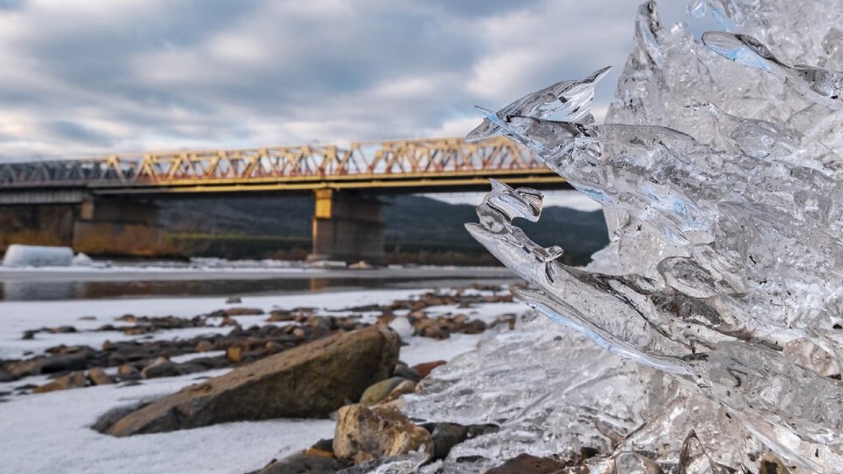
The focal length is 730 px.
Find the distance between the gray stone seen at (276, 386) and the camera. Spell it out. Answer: Ninety-six centimetres
